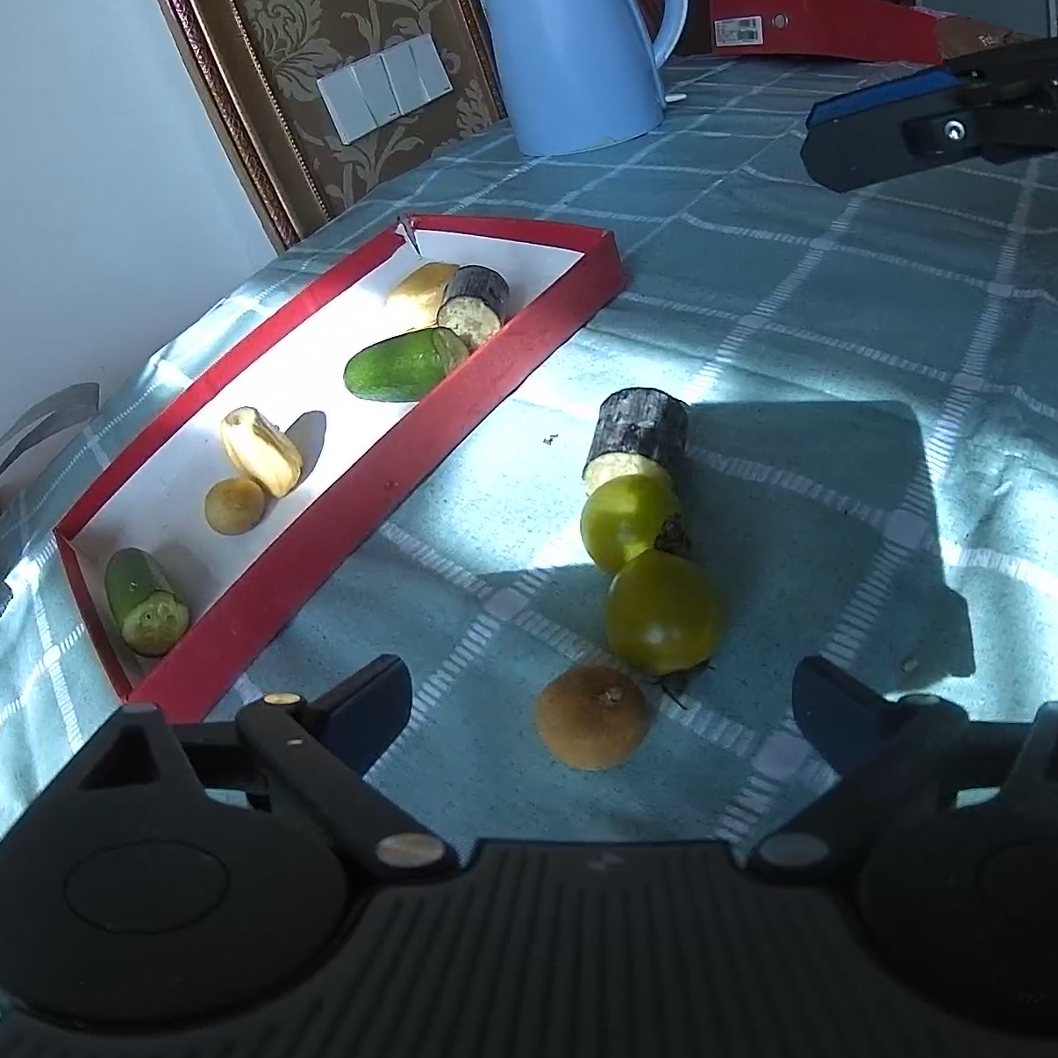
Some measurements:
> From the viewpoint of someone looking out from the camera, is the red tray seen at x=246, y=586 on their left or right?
left
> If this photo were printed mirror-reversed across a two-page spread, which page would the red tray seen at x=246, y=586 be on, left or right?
right
